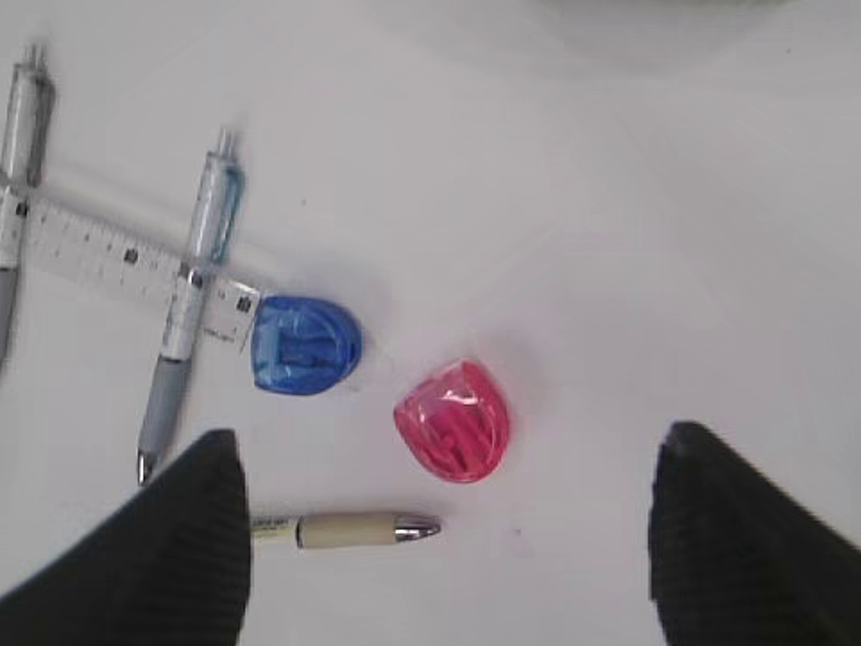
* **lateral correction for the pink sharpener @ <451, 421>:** right 6 millimetres
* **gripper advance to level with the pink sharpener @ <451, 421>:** 170 millimetres
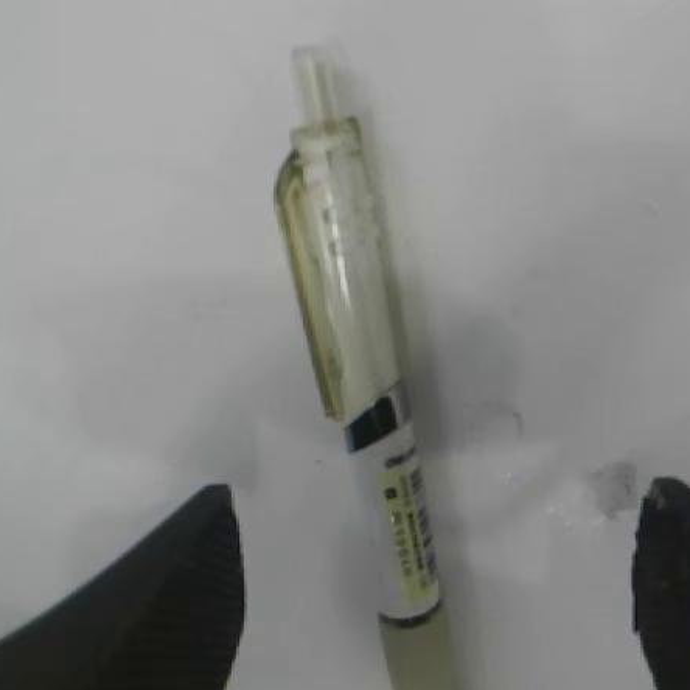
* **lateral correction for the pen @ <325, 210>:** left 16 millimetres
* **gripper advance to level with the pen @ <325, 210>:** 17 millimetres
